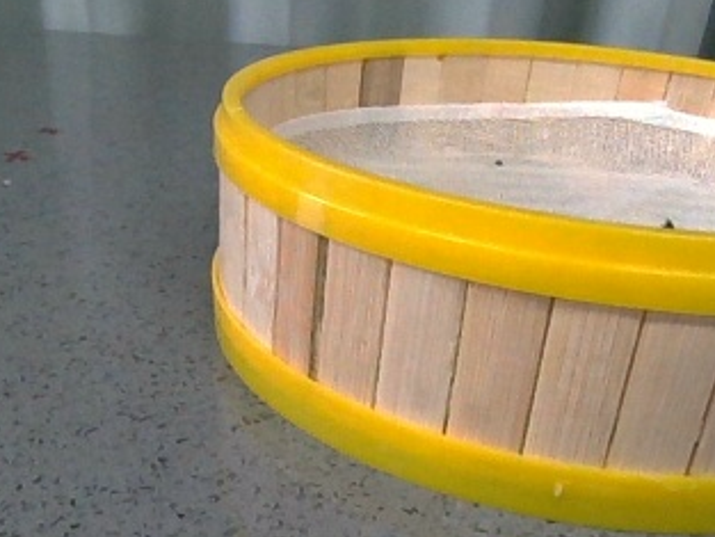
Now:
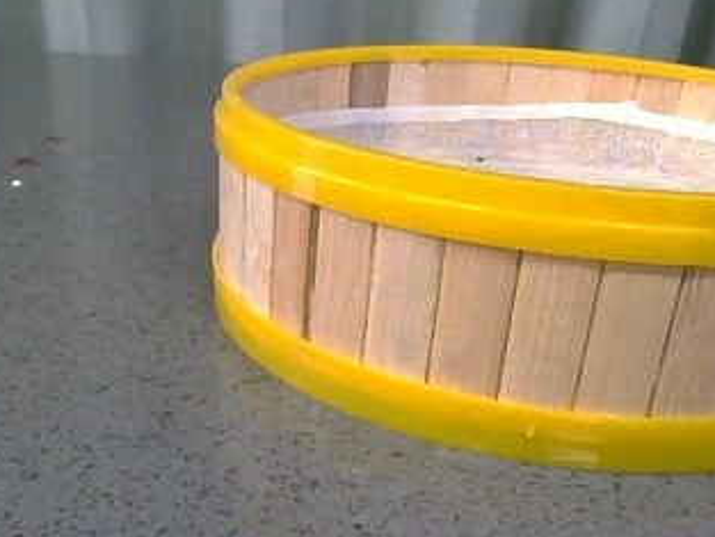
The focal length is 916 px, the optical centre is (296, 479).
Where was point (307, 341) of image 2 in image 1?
[313, 381]
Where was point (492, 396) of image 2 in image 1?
[516, 450]
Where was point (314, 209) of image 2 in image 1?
[321, 239]
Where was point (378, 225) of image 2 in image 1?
[393, 262]
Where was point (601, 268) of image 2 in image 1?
[642, 318]
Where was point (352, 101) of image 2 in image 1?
[363, 100]
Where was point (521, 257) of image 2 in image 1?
[553, 303]
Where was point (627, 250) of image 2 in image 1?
[672, 300]
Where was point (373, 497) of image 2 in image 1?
out of view
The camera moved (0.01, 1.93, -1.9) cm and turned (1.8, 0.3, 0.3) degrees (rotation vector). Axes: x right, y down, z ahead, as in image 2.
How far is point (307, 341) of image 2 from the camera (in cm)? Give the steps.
Same point in image 1: (313, 381)
Lens distortion: small
With the camera's turn undone = (313, 381) rotated by (-1.8, -0.3, -0.3) degrees = (308, 410)
Parallax in y = 410 - 341 = 69 px
Pixels from centre = 410 - 479 = -69 px
Depth = (focal length × move down - pixels from centre × move ahead) / parallax = (916 × 1.93 - (-69) × (-1.9)) / 69 = (1767.88 - 131.1) / 69 = 1636.78 / 69 = 23.7 cm
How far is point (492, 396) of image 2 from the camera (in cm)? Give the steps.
Same point in image 1: (516, 450)
Lens distortion: small
With the camera's turn undone = (516, 450) rotated by (-1.8, -0.3, -0.3) degrees = (511, 478)
Parallax in y = 478 - 396 = 82 px
Pixels from centre = 478 - 479 = -1 px
Depth = (focal length × move down - pixels from centre × move ahead) / parallax = (916 × 1.93 - (-1) × (-1.9)) / 82 = (1767.88 - 1.9) / 82 = 1765.98 / 82 = 21.5 cm
